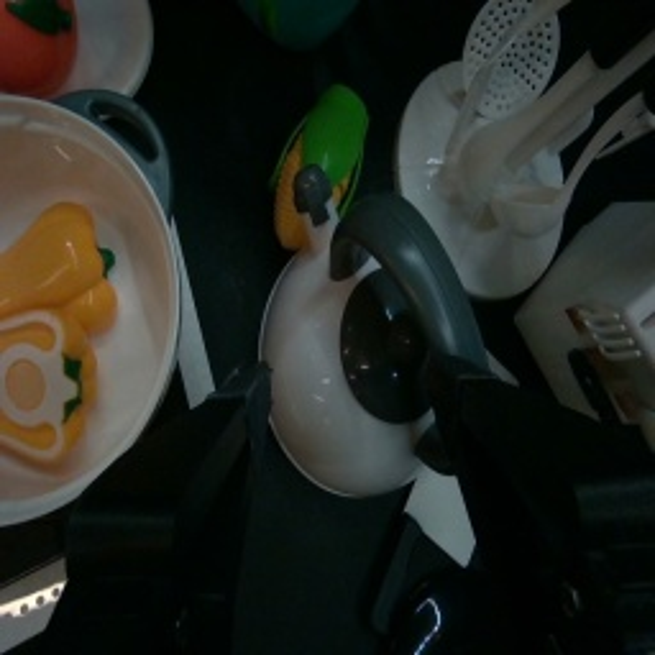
### Which sits in front relative to the camera, the surface at (420, 492) or the lidded white pot at (385, 346)?
(A) the surface at (420, 492) (B) the lidded white pot at (385, 346)
B

### Say whether the surface at (431, 523) sits closer to the lens than the surface at (139, 275) does.
(A) Yes (B) No
B

### Let me know the depth of the surface at (589, 328).
(A) 146 millimetres (B) 223 millimetres
B

### Depth reading at the surface at (16, 423)?
(A) 169 millimetres (B) 326 millimetres (C) 88 millimetres
A

### I'd like the distance from the camera to the surface at (42, 195).
(A) 191 millimetres (B) 119 millimetres (C) 305 millimetres
A

### what depth is the surface at (569, 331) at
(A) 244 millimetres (B) 363 millimetres
A

### Not the pixel distance, the real one: how far is the surface at (16, 423) from the lidded white pot at (385, 346)?
(A) 164 millimetres (B) 90 millimetres
A

